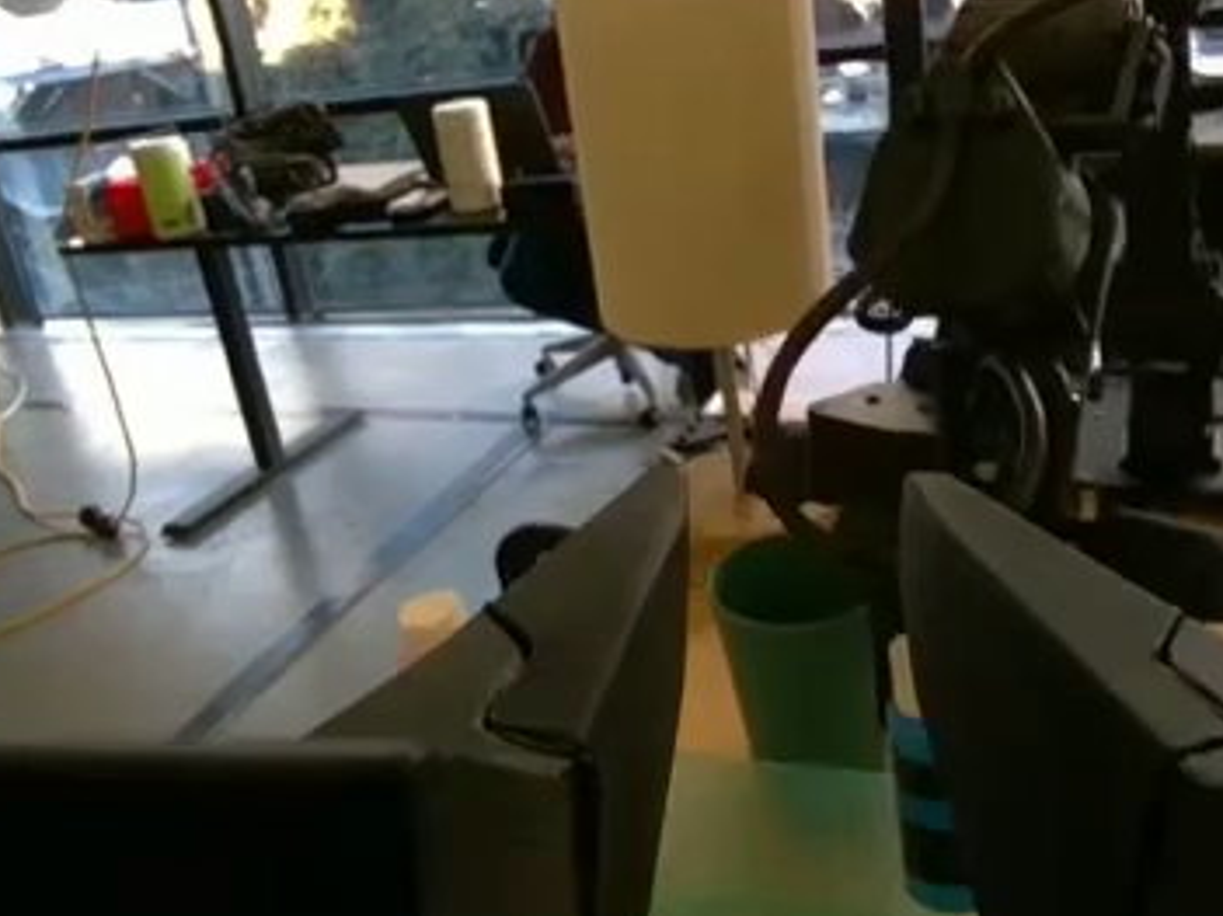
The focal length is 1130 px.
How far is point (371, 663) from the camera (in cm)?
224.0
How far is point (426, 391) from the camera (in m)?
3.647
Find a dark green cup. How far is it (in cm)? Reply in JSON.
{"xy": [771, 649], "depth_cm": 49.2}
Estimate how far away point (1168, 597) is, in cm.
34.1
